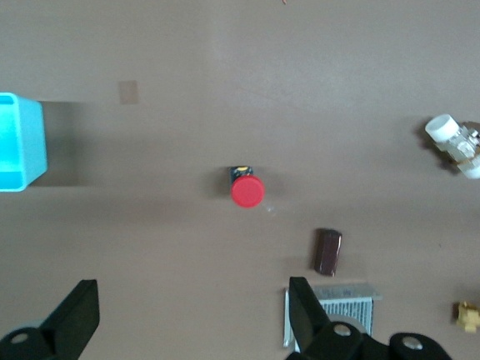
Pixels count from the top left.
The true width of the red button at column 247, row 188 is 3.8 centimetres.
